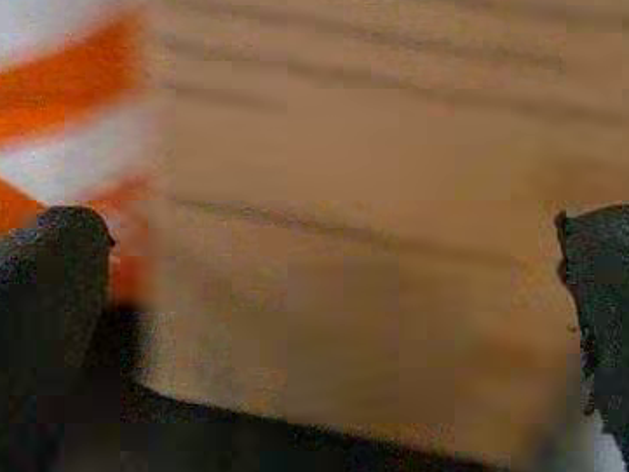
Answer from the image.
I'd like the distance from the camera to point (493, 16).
19cm
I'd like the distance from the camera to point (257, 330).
28cm
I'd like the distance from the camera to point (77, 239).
9cm
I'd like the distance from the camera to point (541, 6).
18cm
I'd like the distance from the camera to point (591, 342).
10cm
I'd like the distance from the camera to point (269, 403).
31cm
